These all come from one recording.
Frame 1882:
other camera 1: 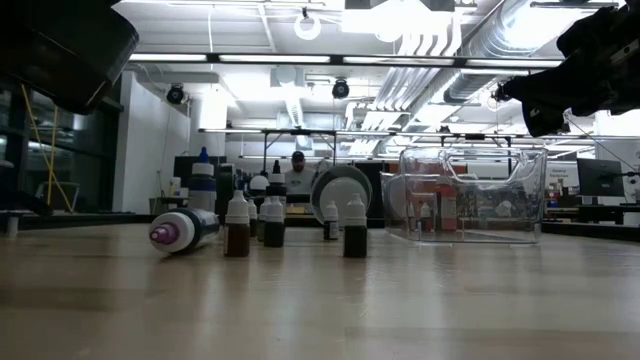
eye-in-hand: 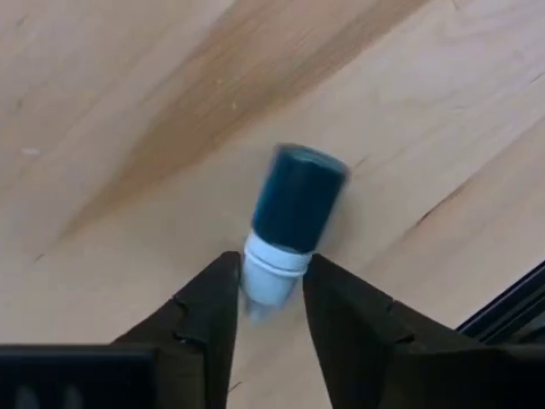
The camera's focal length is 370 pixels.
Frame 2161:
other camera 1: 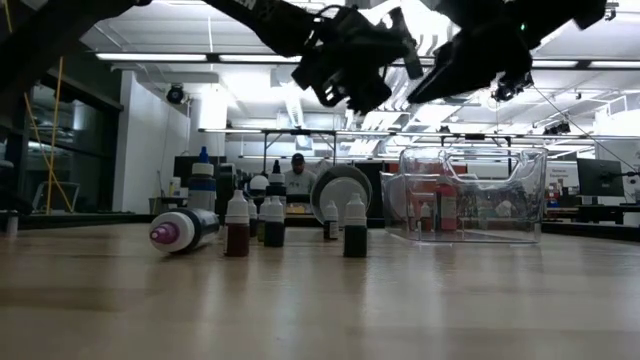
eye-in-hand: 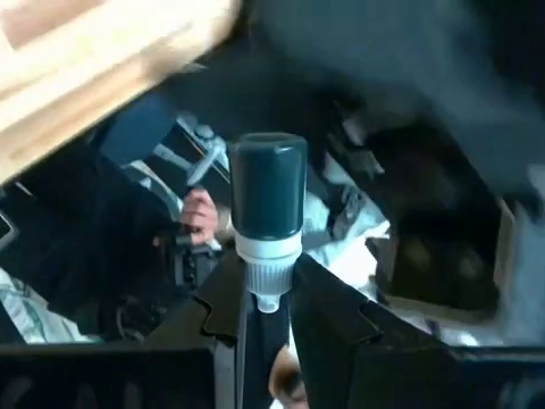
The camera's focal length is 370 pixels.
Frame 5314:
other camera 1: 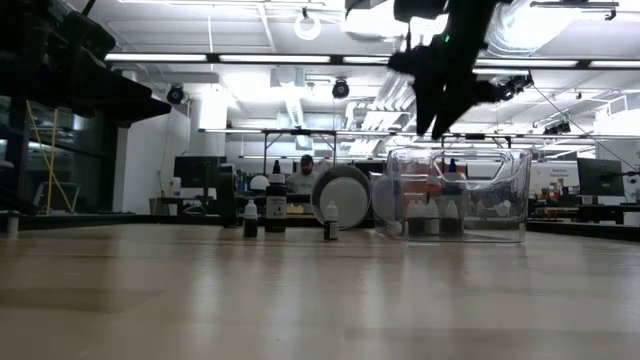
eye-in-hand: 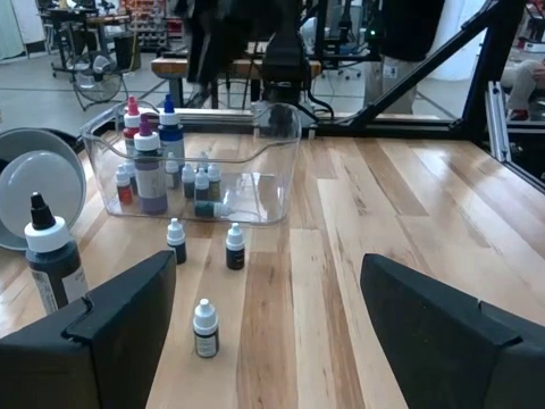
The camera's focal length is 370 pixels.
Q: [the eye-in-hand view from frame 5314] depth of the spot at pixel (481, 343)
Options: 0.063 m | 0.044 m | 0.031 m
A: 0.063 m
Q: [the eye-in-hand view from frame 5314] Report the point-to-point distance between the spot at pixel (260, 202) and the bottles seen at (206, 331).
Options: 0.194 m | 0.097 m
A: 0.194 m
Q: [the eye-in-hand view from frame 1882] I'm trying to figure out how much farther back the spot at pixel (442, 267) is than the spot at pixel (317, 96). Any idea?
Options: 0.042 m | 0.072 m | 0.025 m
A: 0.025 m
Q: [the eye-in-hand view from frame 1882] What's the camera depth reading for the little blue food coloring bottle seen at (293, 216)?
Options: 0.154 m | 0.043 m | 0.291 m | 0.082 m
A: 0.082 m
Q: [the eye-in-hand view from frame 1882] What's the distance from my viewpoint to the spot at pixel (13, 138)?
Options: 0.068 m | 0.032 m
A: 0.068 m
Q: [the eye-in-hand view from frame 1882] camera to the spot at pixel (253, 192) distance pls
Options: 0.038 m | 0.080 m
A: 0.080 m
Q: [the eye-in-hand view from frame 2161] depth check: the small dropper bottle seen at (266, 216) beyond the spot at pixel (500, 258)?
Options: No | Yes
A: No
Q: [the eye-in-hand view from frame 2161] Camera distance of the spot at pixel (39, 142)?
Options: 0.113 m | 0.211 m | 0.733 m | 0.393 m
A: 0.393 m
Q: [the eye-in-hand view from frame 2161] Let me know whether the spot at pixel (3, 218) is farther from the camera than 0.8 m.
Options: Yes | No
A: No
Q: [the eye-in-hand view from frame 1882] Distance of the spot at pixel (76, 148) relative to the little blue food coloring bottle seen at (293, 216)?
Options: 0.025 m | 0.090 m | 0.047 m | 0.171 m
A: 0.047 m
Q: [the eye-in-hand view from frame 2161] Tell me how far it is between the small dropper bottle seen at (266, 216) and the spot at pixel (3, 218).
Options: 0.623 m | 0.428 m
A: 0.428 m
